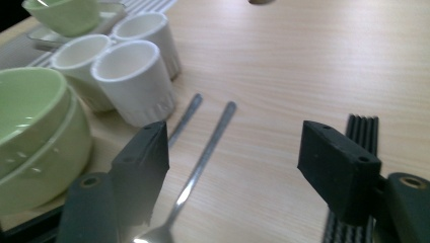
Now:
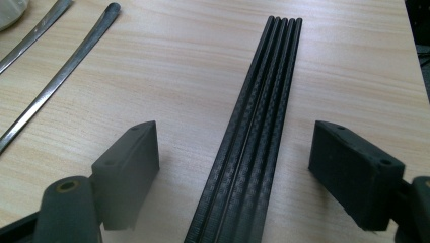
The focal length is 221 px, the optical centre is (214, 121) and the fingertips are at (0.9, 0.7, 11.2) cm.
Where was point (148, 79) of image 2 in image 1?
[264, 162]
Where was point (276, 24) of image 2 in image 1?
[357, 121]
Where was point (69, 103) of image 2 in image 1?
[214, 178]
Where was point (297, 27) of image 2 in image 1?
[375, 124]
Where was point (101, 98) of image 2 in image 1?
[235, 175]
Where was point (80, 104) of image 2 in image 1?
[221, 179]
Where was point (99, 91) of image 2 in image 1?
[232, 170]
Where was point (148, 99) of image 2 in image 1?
[267, 178]
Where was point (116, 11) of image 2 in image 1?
[233, 107]
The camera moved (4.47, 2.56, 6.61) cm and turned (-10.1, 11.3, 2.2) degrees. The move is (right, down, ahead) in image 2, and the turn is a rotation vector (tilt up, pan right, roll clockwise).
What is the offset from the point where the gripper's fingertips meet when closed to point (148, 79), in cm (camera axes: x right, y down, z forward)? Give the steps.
Same point in image 1: (264, 162)
Lens distortion: small
Without the rotation = (264, 162) rotated by (10.1, -11.3, -2.2) degrees = (220, 121)
Parallax in x = 220 - 148 = 72 px
Pixels from centre = 220 - 214 = 6 px
Depth = (focal length * move right - pixels from centre * move ahead) / parallax = (221 * 4.47 - 6 * 6.61) / 72 = (987.87 - 39.66) / 72 = 948.21 / 72 = 13.2 cm
Right of the camera = (x - centre x) * depth / focal length = (148 - 214) * 13.2 / 221 = -3.9 cm
Down from the camera = (y - centre y) * depth / focal length = (79 - 121) * 13.2 / 221 = -2.5 cm
Offset = (right, down, depth) - fingertips = (-3.9, -2.5, 13.2) - (0.9, 0.7, 11.2) = (-4.8, -3.2, 2.0) cm
Would closing now pinch that exact spot? no
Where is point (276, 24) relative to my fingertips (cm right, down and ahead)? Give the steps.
Same point in image 1: (357, 121)
Lens distortion: small
Without the rotation = (357, 121) rotated by (10.1, -11.3, -2.2) degrees = (302, 79)
Parallax in y = 79 - 24 = 55 px
Pixels from centre = 79 - 121 = -42 px
Depth = (focal length * move down - pixels from centre * move ahead) / parallax = (221 * 2.56 - (-42) * 6.61) / 55 = (565.76 - (-277.62)) / 55 = 843.38 / 55 = 15.3 cm
Right of the camera = (x - centre x) * depth / focal length = (276 - 214) * 15.3 / 221 = 4.3 cm
Down from the camera = (y - centre y) * depth / focal length = (24 - 121) * 15.3 / 221 = -6.7 cm
Offset = (right, down, depth) - fingertips = (4.3, -6.7, 15.3) - (0.9, 0.7, 11.2) = (3.4, -7.4, 4.1) cm
Would closing now pinch that exact spot? no
